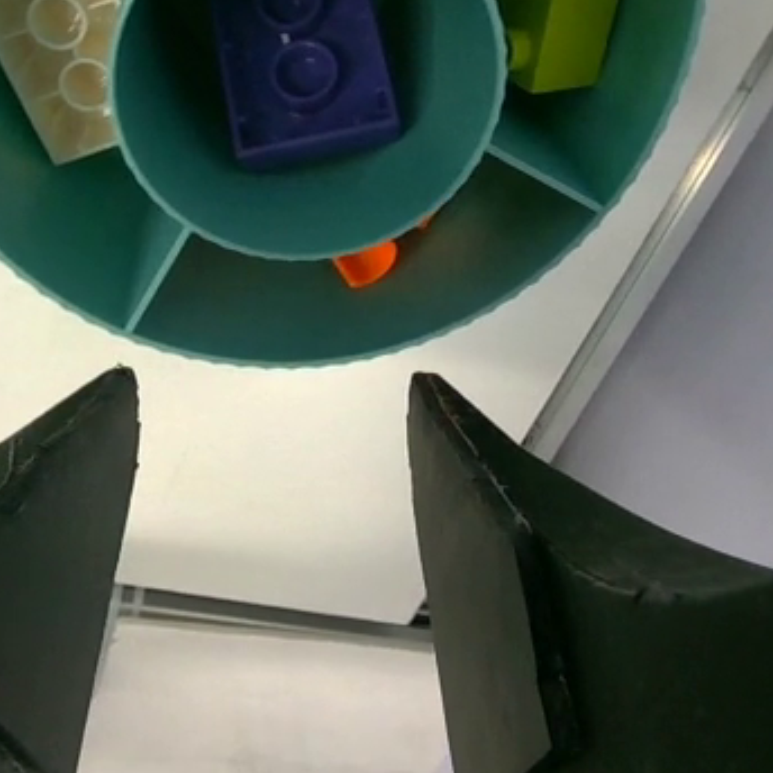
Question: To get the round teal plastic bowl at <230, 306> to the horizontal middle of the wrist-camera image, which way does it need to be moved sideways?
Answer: Right.

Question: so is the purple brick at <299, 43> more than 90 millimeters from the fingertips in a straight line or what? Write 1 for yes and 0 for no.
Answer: 0

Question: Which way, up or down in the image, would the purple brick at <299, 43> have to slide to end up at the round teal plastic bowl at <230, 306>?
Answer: Down.

